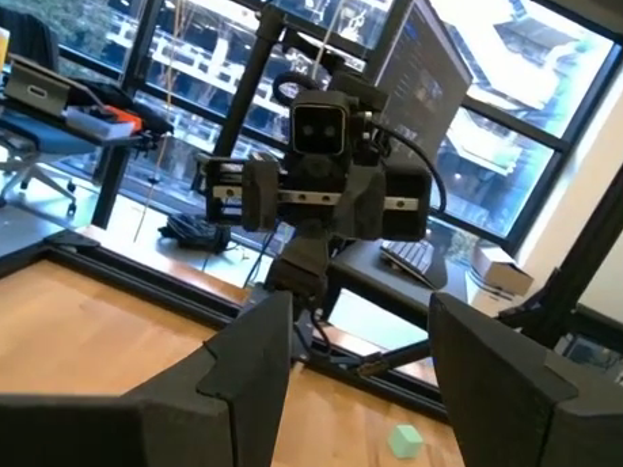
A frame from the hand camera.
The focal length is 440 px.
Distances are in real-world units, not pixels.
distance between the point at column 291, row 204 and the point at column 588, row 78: 3.80 m
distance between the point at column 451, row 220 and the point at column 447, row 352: 3.73 m
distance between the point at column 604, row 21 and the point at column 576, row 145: 0.88 m
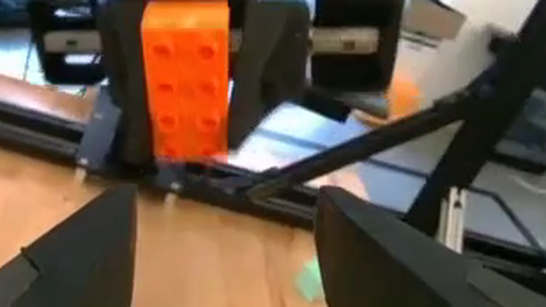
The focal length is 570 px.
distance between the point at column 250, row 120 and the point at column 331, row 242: 0.16 m
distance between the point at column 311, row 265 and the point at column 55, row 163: 0.31 m
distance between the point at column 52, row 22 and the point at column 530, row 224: 3.23 m
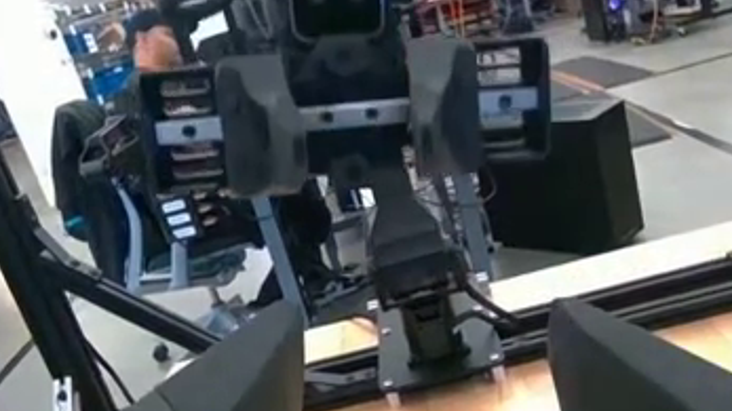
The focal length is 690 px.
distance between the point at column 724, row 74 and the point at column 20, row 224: 4.93 m
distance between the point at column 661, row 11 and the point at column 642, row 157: 2.80 m
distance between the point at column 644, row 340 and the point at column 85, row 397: 0.70 m
